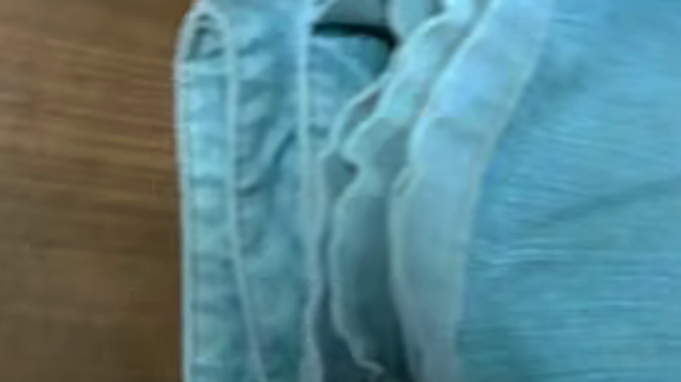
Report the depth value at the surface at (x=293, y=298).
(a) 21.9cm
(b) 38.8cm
(a) 21.9cm
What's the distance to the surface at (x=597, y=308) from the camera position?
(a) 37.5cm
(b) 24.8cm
(b) 24.8cm
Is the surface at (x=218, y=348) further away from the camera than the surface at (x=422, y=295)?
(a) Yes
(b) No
(a) Yes
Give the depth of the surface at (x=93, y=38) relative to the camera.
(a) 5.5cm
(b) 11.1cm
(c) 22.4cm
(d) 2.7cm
(c) 22.4cm
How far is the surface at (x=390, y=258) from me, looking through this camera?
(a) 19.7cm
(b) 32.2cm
(a) 19.7cm
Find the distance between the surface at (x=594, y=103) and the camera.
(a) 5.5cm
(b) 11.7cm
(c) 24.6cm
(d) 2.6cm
(c) 24.6cm
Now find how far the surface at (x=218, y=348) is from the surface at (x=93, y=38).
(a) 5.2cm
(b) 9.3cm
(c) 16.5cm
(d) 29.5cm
(b) 9.3cm
